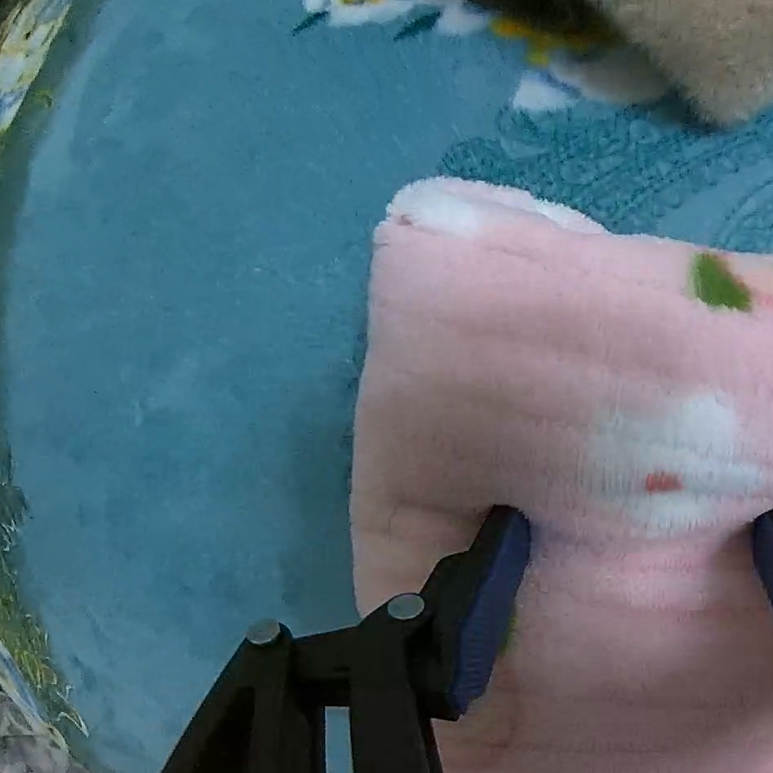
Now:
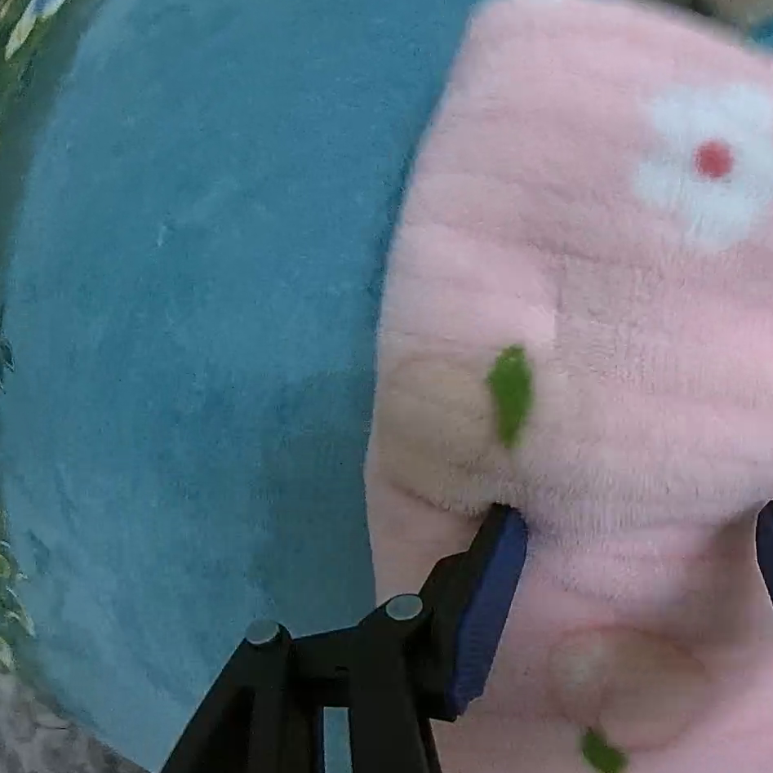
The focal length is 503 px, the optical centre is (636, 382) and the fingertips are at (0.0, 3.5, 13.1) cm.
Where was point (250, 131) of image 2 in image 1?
[201, 306]
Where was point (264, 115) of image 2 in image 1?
[213, 284]
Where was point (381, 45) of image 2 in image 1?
[315, 192]
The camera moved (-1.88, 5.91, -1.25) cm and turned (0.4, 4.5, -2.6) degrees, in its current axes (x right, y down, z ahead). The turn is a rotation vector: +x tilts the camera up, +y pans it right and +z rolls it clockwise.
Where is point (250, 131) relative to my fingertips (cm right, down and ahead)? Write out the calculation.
Same point in image 1: (201, 306)
Lens distortion: too large to triangulate
Depth by eye ~ 12.9 cm
Right of the camera ~ -14.5 cm
Down from the camera ~ -9.5 cm
From the fingertips = (right, down, depth) - fingertips = (-14.5, -9.5, 12.9) - (0.0, 3.5, 13.1) = (-14.5, -13.0, -0.2) cm
Between the fingers? no
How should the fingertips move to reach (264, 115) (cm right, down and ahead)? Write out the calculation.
Same point in image 1: (213, 284)
Lens distortion: too large to triangulate
Depth by eye ~ 13.0 cm
Right of the camera ~ -14.0 cm
Down from the camera ~ -10.1 cm
From the fingertips = (right, down, depth) - fingertips = (-14.0, -10.1, 13.0) - (0.0, 3.5, 13.1) = (-14.0, -13.6, -0.1) cm
Between the fingers? no
